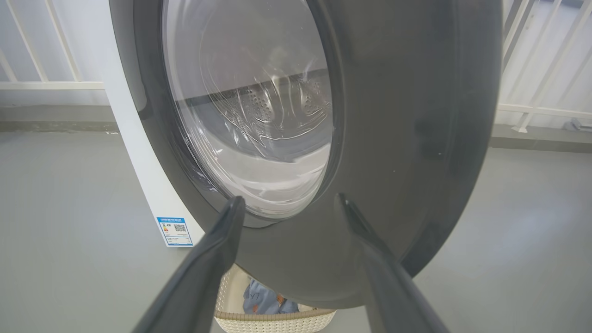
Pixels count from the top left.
- Camera distance of the washing machine located at <169, 206>?
(A) 20 inches (B) 8 inches (C) 32 inches (D) 12 inches
- A
- Which one is less deep in the scene, the point at <125, 313> or the point at <61, 188>?
(A) the point at <61, 188> (B) the point at <125, 313>
- B
- Tell me the distance from the viewpoint to the blue-edged sticker located at <175, 231>.
(A) 99 inches (B) 47 inches (C) 22 inches
- C
- Tell me which of the point at <50, 221> and the point at <92, 188> is more distant from the lens.
(A) the point at <50, 221> (B) the point at <92, 188>
- B
- Tell me the distance from the camera to the point at <131, 284>.
(A) 88 inches (B) 21 inches (C) 42 inches
- B
- What is the distance between the camera and the point at <41, 178>?
(A) 52 inches (B) 33 inches (C) 82 inches (D) 129 inches
- B
